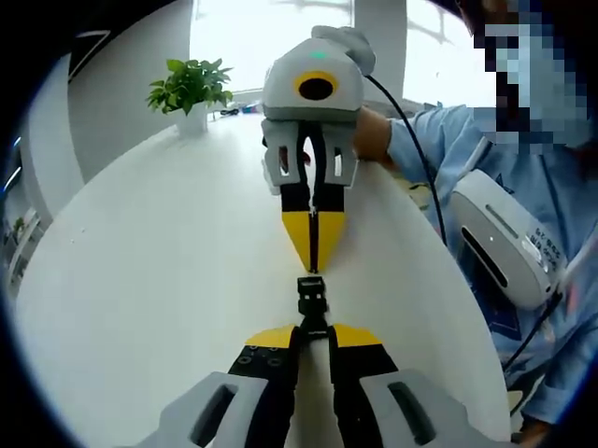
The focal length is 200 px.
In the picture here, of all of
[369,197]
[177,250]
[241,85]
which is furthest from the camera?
[241,85]

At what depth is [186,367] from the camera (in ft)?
0.339

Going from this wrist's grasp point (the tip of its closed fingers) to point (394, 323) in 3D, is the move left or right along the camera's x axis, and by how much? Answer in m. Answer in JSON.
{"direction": "right", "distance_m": 0.073}

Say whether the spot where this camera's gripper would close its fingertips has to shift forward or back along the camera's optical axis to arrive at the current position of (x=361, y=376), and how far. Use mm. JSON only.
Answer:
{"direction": "back", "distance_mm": 64}

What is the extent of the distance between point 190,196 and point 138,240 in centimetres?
11.0

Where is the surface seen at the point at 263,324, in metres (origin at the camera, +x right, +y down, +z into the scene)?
(-0.033, 0.068, 0.138)

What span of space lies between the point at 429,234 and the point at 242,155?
0.387 metres

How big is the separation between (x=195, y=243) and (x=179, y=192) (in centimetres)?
14.9

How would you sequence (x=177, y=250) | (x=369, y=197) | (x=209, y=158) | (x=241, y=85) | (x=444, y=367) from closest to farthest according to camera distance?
(x=444, y=367)
(x=177, y=250)
(x=369, y=197)
(x=209, y=158)
(x=241, y=85)

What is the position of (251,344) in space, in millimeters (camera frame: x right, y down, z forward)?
(-28, 55, 86)

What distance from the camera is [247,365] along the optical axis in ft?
0.228

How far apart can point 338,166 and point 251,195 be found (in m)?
0.148

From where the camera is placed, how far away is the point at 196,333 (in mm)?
126

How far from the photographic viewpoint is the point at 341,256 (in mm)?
191

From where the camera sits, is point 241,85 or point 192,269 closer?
point 192,269

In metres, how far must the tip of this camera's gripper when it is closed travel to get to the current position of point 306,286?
0.032

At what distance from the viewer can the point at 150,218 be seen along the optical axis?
0.232 meters

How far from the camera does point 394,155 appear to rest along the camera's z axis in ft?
1.044

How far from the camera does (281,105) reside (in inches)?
4.95

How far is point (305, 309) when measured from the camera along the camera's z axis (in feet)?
0.465

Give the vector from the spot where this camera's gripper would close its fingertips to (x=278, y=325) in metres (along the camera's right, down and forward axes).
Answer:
(-0.019, 0.018, 0.014)

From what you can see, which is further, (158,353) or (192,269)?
(192,269)

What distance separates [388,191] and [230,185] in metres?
0.248

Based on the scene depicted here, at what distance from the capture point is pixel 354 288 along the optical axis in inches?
6.42

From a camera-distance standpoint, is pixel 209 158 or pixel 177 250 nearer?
pixel 177 250

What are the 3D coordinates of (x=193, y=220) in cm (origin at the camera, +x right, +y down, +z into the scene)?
(-14.7, -1.8, 22.8)

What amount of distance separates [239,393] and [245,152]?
450 millimetres
